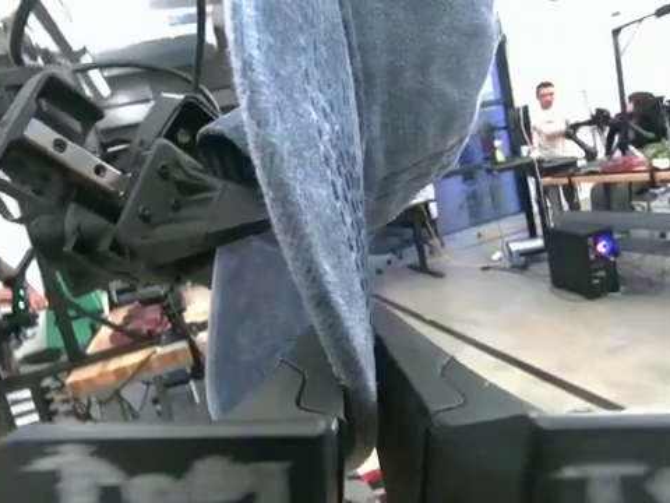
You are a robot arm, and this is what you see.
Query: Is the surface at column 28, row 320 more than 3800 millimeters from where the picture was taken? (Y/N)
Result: N.
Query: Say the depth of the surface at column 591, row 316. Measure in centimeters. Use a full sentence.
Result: Relative to the camera, the surface at column 591, row 316 sits at a depth of 313 centimeters.
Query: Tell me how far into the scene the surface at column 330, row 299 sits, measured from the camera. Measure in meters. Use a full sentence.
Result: From the viewpoint of this photo, the surface at column 330, row 299 is 0.07 meters away.
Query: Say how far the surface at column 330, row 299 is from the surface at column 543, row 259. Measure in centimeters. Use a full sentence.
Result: The surface at column 330, row 299 and the surface at column 543, row 259 are 497 centimeters apart.
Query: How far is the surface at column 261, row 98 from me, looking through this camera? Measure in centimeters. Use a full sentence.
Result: From the viewpoint of this photo, the surface at column 261, row 98 is 7 centimeters away.
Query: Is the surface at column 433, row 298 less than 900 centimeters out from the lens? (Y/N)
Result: Y.
